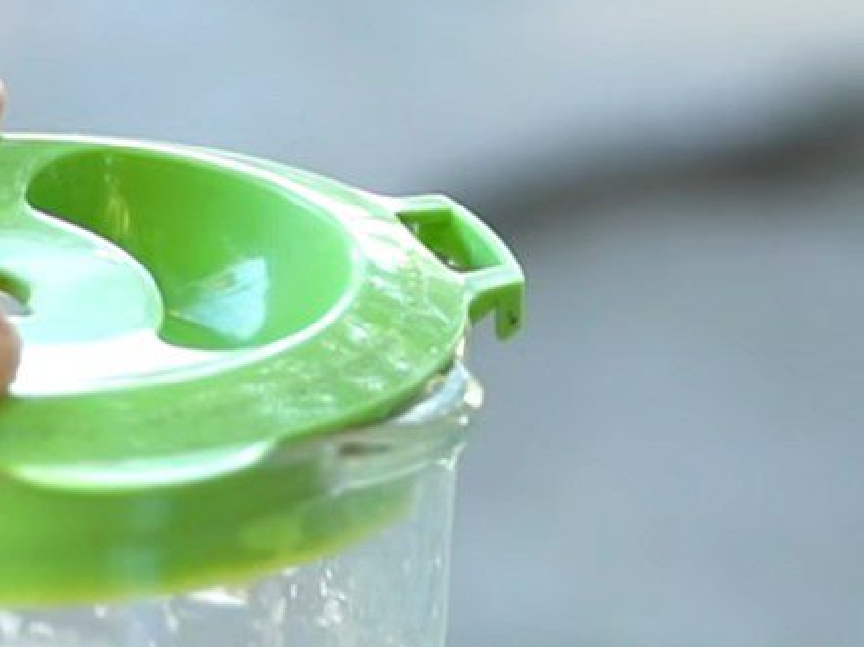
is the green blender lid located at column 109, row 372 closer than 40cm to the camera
No.
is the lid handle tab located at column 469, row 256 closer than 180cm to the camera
Yes.
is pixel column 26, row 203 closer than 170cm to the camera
Yes.
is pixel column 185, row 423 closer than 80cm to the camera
Yes.
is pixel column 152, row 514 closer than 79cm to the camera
Yes.
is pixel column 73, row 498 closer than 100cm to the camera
Yes.
